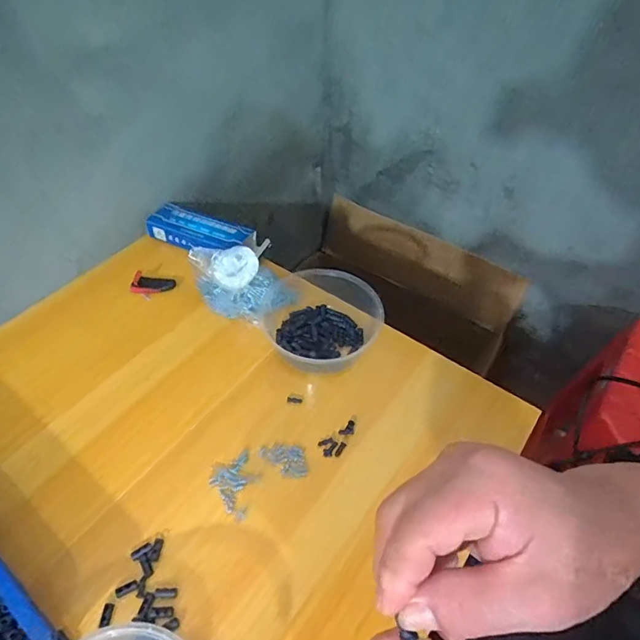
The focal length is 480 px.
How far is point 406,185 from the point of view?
903 mm

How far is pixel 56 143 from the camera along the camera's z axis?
555 mm

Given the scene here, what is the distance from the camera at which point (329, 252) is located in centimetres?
110.1

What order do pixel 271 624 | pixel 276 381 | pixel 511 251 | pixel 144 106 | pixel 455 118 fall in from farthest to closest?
pixel 511 251, pixel 455 118, pixel 144 106, pixel 276 381, pixel 271 624

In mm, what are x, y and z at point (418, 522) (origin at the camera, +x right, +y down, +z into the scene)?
(42, 87, 205)

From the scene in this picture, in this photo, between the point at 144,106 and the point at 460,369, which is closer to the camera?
the point at 460,369

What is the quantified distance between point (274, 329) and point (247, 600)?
0.29 metres

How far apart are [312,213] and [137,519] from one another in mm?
732

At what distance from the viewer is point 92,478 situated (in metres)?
0.48

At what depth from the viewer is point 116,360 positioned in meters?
0.58

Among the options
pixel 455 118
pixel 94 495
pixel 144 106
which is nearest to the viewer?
pixel 94 495

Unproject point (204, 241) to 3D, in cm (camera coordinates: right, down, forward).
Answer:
(-16.1, -11.0, 67.0)

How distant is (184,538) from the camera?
44.5 cm

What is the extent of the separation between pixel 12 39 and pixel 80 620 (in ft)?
1.79

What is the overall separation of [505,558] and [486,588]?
1.5 centimetres

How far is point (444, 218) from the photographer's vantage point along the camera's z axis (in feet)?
3.03

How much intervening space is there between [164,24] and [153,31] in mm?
16

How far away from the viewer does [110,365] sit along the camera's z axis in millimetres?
574

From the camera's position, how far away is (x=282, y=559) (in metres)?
0.43

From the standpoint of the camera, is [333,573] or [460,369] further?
[460,369]

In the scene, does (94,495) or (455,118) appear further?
(455,118)

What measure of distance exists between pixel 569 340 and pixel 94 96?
895mm

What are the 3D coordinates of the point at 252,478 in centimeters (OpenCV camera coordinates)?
(-6.8, 15.9, 48.1)
